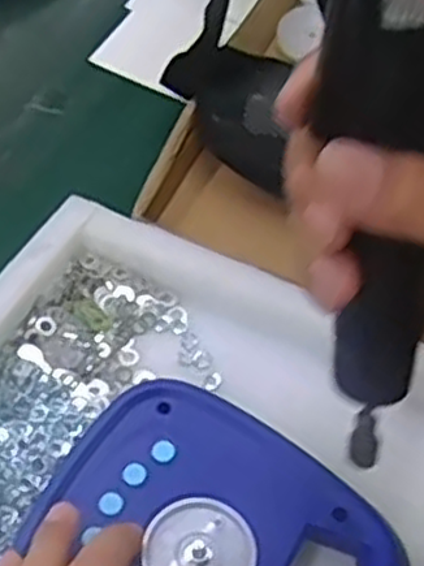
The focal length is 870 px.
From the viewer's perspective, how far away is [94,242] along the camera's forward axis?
0.519 meters

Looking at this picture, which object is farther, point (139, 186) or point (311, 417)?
point (139, 186)

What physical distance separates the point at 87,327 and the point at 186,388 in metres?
0.084

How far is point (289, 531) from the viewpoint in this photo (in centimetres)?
40.7

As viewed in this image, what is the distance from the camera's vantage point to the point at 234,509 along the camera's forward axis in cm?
41.2

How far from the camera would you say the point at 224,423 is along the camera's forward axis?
43.4 centimetres

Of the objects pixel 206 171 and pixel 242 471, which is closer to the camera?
pixel 242 471

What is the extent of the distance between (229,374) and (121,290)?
83 mm

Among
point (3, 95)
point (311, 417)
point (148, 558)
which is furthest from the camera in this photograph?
point (3, 95)

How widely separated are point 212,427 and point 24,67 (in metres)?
0.362

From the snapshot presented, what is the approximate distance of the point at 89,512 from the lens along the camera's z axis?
0.406 m

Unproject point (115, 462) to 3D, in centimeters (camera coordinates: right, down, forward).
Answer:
(-4.7, 8.8, 42.1)

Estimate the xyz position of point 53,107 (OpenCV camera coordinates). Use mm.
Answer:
(-115, -127, 636)

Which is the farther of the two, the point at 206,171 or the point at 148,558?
the point at 206,171

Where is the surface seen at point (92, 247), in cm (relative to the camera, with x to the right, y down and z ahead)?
(-7.2, -2.1, 52.4)

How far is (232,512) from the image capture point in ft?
1.348

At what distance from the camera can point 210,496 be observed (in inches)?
16.32

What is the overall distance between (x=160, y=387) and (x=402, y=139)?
21.0 cm

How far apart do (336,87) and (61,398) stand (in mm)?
259

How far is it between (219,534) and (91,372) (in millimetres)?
126

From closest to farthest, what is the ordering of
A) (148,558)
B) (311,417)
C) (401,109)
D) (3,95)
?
(401,109) < (148,558) < (311,417) < (3,95)

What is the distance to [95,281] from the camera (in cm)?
52.0

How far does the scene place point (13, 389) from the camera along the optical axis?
474mm
